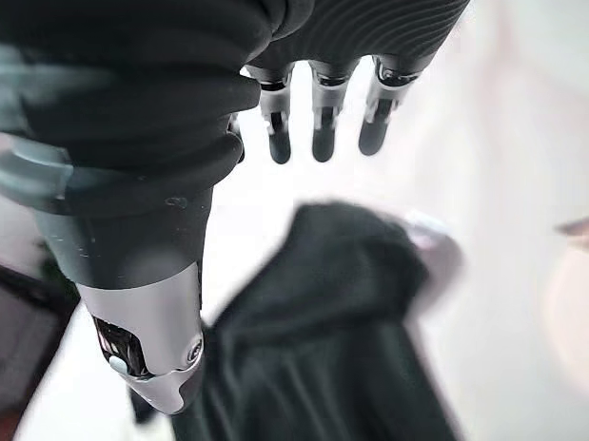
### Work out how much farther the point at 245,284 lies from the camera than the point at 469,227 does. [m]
about 0.101 m

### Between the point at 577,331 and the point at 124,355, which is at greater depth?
the point at 577,331

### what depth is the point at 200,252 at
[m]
about 0.073 m

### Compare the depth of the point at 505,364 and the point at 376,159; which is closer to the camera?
the point at 505,364

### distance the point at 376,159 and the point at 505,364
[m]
about 0.221 m

